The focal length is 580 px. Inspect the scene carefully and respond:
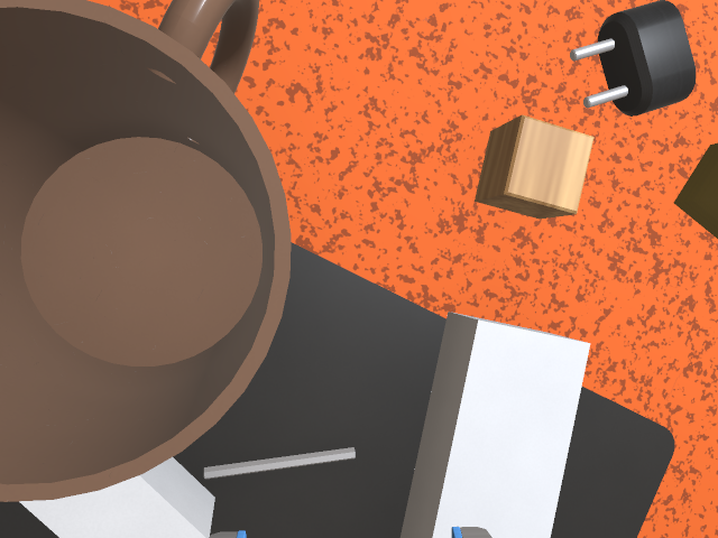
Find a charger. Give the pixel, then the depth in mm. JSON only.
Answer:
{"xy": [643, 58], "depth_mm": 218}

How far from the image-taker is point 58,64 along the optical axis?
125mm

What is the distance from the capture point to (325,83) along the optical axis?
219mm

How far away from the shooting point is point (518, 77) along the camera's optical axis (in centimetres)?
23.4

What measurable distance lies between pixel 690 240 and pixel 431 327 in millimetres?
123

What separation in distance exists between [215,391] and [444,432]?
11.6 centimetres

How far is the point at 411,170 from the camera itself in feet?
0.742

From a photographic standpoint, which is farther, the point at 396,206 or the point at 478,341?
the point at 396,206

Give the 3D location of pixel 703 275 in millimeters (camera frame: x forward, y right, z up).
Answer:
(252, 151, -3)

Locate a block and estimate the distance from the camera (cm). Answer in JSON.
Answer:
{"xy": [495, 430], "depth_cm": 20.1}

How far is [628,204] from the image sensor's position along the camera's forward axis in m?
0.244

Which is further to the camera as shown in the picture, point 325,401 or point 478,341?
point 325,401

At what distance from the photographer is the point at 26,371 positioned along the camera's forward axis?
0.516 ft

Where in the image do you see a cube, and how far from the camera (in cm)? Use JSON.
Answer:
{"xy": [534, 168], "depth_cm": 20.5}

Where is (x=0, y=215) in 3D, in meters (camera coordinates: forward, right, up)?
(0.177, -0.110, 0.016)

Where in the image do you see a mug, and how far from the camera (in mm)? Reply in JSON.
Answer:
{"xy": [128, 239], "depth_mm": 203}

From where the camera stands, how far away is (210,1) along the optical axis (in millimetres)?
118

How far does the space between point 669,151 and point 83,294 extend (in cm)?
24.1

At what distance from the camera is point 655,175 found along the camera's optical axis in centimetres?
24.6

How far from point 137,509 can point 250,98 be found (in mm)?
146

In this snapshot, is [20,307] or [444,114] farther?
[444,114]
